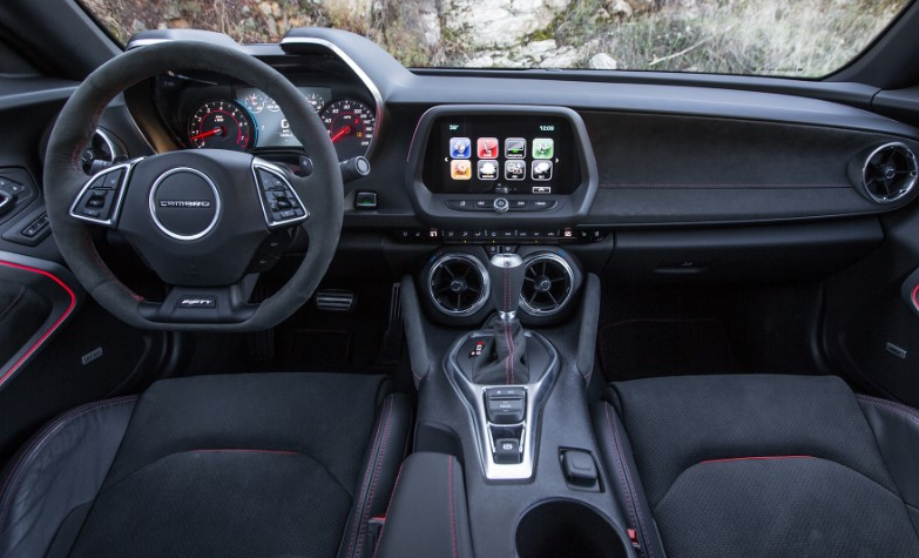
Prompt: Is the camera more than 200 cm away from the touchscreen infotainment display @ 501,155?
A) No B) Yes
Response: A) No

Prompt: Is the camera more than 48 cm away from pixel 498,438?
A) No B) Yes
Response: B) Yes

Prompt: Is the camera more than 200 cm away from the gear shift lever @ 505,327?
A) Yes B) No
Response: B) No

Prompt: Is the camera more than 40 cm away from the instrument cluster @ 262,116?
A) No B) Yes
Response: B) Yes

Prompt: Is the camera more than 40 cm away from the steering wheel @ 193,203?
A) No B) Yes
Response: B) Yes

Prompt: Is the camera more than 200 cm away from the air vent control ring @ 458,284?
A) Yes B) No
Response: B) No

